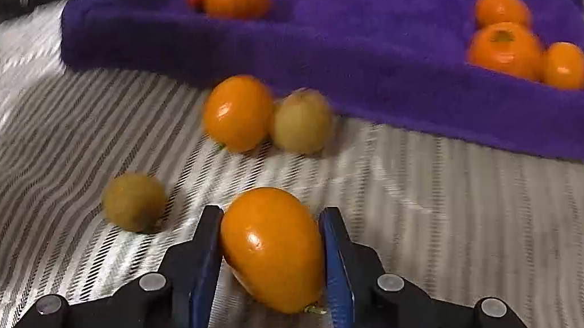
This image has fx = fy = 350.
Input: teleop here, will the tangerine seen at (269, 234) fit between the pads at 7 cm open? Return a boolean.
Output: true
